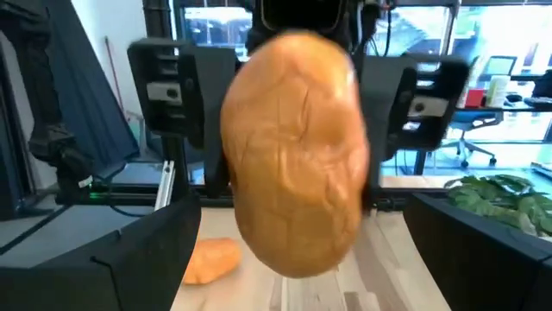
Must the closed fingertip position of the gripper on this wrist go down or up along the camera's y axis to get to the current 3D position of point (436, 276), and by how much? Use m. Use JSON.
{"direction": "down", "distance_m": 0.020}

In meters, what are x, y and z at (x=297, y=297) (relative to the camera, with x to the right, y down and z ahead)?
(0.021, 0.199, 0.390)

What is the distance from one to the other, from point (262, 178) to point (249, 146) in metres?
0.011

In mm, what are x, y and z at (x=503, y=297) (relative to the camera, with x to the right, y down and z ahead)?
(53, 34, 66)

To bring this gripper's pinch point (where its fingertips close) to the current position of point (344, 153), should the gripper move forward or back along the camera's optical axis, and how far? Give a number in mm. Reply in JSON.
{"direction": "back", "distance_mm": 19}

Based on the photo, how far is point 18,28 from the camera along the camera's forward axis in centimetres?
52.1

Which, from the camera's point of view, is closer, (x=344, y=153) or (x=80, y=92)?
(x=344, y=153)

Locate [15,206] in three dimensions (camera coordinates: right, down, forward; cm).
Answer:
(-207.3, 39.8, 213.9)

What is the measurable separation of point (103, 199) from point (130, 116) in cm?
287.0

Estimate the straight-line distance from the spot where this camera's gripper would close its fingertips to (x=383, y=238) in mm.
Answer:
463

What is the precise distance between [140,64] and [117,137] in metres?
3.170

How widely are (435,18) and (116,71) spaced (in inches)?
147.45

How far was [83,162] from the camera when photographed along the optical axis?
630 mm

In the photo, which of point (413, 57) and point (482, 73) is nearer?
point (413, 57)

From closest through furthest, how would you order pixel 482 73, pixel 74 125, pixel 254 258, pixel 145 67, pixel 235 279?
pixel 145 67
pixel 235 279
pixel 254 258
pixel 74 125
pixel 482 73

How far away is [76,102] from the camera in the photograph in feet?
7.830

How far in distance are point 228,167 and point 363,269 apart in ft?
1.351

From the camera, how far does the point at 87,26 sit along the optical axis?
9.368 feet

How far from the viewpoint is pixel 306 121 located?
0.285 ft

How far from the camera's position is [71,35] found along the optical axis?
233.2 centimetres

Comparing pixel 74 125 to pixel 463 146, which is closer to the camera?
pixel 74 125

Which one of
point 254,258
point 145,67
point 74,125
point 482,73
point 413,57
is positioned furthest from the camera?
point 482,73

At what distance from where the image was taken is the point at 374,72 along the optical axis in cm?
13.3

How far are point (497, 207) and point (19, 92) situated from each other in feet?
9.585

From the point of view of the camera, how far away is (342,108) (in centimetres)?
8.8

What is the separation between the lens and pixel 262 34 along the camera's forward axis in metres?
0.160

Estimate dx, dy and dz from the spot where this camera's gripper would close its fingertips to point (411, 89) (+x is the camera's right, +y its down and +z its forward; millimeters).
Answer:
(56, -52, 33)
